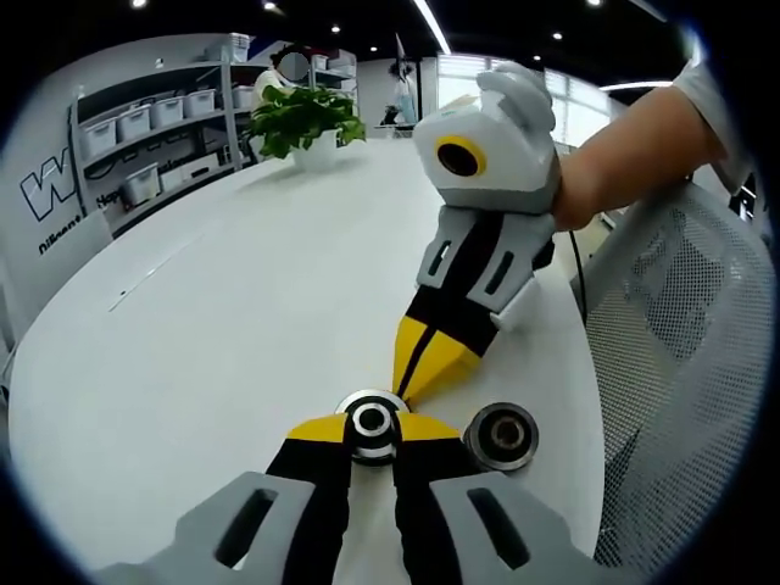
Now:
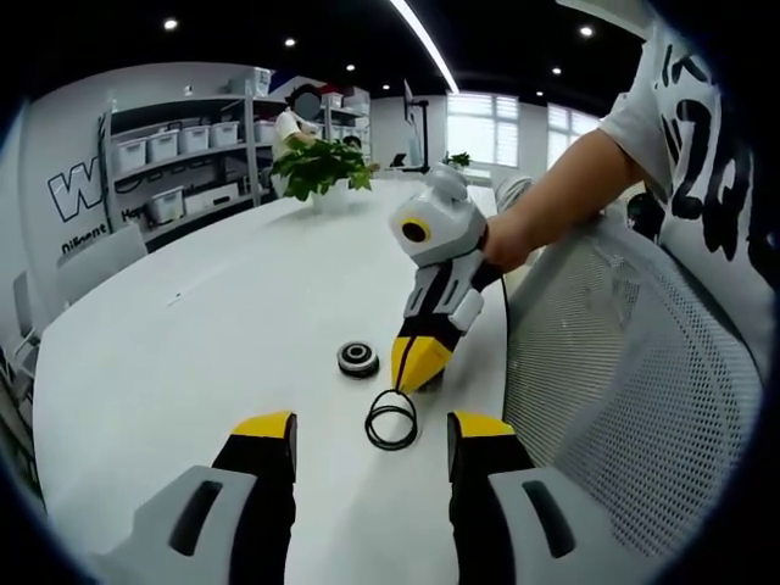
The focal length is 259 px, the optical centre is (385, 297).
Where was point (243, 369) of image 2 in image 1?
[186, 426]
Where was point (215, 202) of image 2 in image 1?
[193, 175]
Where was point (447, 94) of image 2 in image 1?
[439, 56]
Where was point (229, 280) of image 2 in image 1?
[183, 266]
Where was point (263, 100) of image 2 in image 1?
[242, 65]
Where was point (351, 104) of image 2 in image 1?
[337, 66]
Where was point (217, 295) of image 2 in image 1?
[165, 289]
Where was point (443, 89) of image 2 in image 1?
[434, 51]
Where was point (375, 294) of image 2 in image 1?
[387, 277]
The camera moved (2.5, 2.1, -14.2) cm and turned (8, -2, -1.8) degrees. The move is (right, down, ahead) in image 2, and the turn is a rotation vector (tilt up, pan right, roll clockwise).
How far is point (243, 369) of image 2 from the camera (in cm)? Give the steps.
Match in image 1: (186, 426)
Lens distortion: too large to triangulate
Depth ≈ 25.8 cm
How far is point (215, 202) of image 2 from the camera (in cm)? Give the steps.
Match in image 1: (193, 175)
Lens distortion: too large to triangulate
Depth ≈ 192.6 cm
